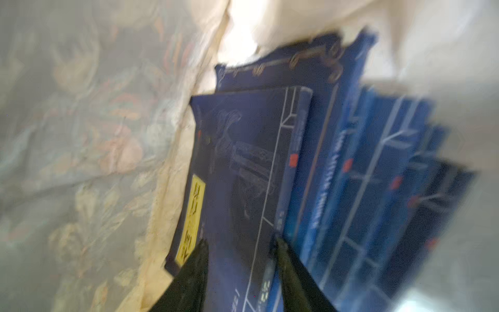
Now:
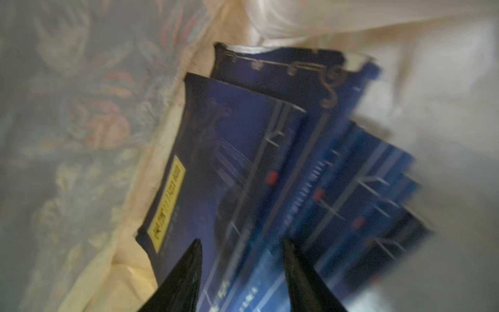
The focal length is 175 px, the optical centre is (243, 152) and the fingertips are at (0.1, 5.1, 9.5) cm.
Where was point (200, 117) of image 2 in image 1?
[213, 131]
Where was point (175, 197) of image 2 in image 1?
[199, 214]
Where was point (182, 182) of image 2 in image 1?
[204, 196]
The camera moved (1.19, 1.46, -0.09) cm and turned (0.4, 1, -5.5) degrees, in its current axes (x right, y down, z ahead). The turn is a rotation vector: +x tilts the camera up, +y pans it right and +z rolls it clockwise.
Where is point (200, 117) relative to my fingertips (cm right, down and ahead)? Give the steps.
Same point in image 1: (213, 131)
Lens distortion: small, but non-square pixels can throw off triangulation
Depth ≈ 14.4 cm
Right of the camera ≈ -3.6 cm
Down from the camera ≈ -2.7 cm
From the fingertips = (right, down, depth) - fingertips = (-3.6, -2.7, 14.4) - (0.1, 5.1, 9.5) = (-3.7, -7.8, 4.9) cm
Would the fingertips close on that exact spot? no
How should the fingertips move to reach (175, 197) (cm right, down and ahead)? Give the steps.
Same point in image 1: (199, 214)
Lens distortion: small, but non-square pixels can throw off triangulation
Depth ≈ 15.3 cm
Right of the camera ≈ -6.0 cm
Down from the camera ≈ 3.7 cm
From the fingertips = (right, down, depth) - fingertips = (-6.0, 3.7, 15.3) - (0.1, 5.1, 9.5) = (-6.1, -1.4, 5.8) cm
Would the fingertips close on that exact spot? no
